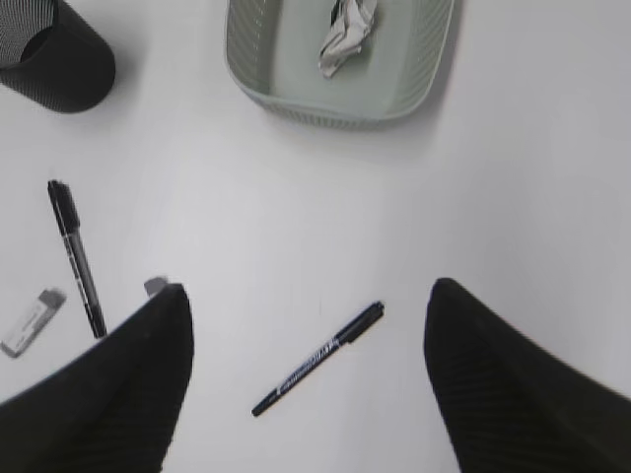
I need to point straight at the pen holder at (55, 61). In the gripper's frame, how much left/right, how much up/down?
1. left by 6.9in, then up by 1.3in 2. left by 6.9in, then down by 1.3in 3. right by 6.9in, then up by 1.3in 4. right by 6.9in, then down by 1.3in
1.
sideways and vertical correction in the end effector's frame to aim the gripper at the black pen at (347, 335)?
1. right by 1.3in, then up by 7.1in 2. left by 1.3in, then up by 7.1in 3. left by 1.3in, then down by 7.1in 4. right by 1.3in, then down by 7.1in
4.
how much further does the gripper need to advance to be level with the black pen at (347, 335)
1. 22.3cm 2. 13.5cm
1.
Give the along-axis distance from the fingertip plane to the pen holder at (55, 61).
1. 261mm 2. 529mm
1.
